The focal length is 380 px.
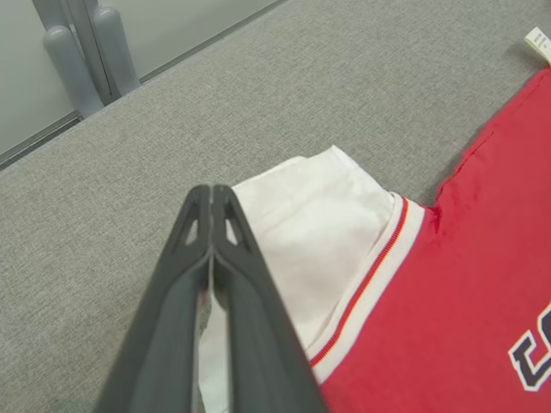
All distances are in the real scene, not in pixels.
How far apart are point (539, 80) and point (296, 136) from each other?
0.205 m

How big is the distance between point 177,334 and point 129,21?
0.561 meters

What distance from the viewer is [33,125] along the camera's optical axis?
1.661 ft

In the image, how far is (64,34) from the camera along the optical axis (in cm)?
43.5

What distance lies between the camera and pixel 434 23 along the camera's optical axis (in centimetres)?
34.3

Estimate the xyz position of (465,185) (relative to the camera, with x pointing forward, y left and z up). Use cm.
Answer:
(25.7, -11.6, 1.4)

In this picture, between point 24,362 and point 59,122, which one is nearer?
point 24,362

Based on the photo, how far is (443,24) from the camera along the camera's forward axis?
0.343m

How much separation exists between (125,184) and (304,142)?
12.3 centimetres

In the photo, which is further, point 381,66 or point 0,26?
point 0,26

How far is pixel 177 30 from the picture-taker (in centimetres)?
58.3

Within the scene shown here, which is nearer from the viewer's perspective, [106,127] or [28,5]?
[106,127]

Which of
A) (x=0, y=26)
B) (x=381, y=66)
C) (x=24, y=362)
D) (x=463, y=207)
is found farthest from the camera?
(x=0, y=26)

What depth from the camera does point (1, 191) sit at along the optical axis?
21.7 centimetres

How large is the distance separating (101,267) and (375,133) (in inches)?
7.85

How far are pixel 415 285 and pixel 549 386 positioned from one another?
0.080 meters

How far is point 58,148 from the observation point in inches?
9.37

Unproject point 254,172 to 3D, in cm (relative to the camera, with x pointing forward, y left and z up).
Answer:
(24.2, 1.3, 2.2)

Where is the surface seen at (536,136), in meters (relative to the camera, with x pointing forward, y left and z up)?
(0.290, -0.179, 0.050)

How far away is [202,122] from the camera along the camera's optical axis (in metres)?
0.259

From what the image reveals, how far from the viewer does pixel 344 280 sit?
20.4 centimetres

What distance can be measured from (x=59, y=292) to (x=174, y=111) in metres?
0.146

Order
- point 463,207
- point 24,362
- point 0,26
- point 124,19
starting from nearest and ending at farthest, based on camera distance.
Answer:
point 24,362
point 463,207
point 0,26
point 124,19
